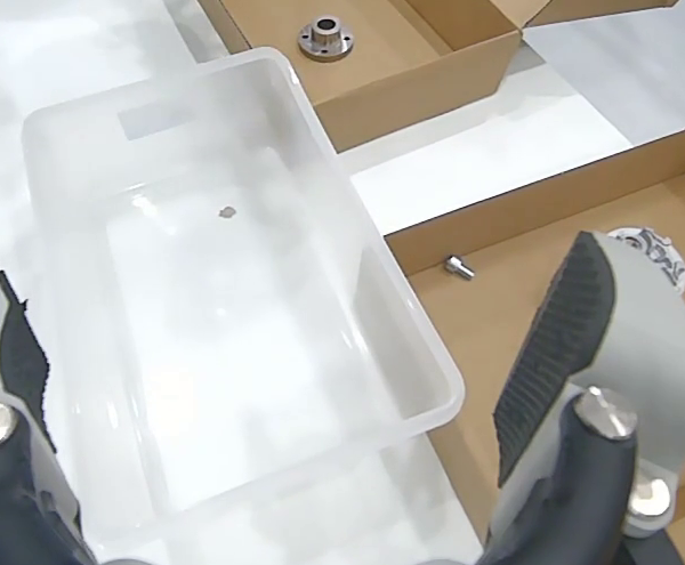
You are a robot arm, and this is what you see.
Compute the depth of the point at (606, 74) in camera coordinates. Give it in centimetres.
Roughly 143.9 cm from the viewpoint.
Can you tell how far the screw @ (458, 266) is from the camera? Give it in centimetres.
Maybe 43.1 cm.
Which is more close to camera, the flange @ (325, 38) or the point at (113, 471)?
That's the point at (113, 471).
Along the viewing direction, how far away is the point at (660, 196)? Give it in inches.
18.6 in from the camera.
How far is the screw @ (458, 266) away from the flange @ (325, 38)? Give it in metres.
Somewhere around 0.260 m.
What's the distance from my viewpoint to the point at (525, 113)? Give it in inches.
It's about 20.2 in away.
